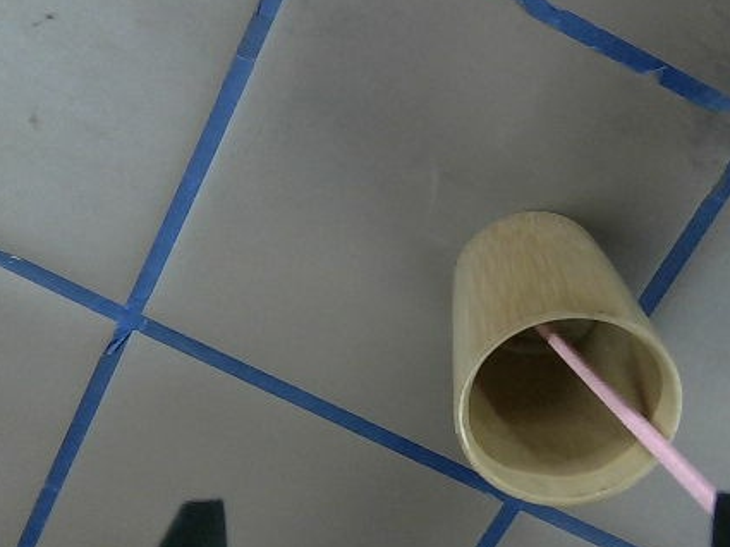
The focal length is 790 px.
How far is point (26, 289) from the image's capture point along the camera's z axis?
1.448 feet

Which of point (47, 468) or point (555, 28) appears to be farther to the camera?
point (47, 468)

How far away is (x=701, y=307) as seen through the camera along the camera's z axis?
0.408m

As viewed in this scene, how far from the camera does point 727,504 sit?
0.455ft

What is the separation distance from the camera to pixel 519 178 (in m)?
0.394

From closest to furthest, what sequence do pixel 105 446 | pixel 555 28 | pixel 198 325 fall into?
pixel 555 28
pixel 198 325
pixel 105 446

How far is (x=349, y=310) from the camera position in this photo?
42.8 centimetres

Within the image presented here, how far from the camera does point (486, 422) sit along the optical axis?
33.3 centimetres

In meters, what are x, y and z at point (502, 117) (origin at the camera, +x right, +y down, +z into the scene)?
(0.068, -0.076, 0.384)

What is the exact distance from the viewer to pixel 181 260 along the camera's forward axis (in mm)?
427

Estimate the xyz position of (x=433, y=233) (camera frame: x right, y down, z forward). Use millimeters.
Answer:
(35, -21, 408)

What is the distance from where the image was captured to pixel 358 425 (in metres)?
0.452

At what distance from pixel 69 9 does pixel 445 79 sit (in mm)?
186

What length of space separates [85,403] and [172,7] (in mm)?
226

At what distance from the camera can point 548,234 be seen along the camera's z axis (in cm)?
36.1

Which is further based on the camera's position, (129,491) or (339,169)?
(129,491)

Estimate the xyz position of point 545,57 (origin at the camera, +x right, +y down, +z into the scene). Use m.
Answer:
(0.087, -0.103, 0.372)

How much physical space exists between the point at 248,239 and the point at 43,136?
0.377ft

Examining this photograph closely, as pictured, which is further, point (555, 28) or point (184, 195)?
point (184, 195)

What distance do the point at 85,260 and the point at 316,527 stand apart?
0.662 feet

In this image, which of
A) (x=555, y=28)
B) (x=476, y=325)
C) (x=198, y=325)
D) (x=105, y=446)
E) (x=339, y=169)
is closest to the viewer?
(x=476, y=325)

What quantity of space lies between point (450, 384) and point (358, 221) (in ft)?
0.345

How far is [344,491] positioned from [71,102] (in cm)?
25.9
